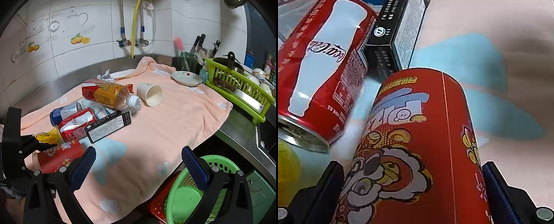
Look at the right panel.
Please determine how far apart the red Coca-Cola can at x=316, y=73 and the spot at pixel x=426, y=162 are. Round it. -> About 3 inches.
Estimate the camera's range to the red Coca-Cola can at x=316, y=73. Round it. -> About 5 inches.
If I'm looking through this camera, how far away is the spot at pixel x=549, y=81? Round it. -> About 7 inches.
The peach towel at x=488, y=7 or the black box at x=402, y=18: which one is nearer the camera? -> The black box.
